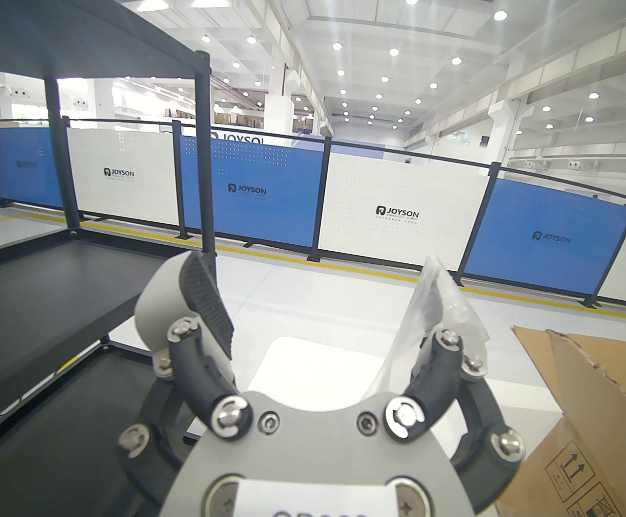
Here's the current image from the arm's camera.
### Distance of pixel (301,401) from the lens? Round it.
about 36 cm

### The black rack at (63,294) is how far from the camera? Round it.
about 29 cm

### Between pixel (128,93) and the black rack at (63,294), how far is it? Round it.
about 582 cm

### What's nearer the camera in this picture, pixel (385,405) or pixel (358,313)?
pixel (385,405)

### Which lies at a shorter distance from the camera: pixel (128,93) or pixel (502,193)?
pixel (502,193)

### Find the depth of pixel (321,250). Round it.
about 243 cm

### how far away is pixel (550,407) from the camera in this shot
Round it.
about 37 cm

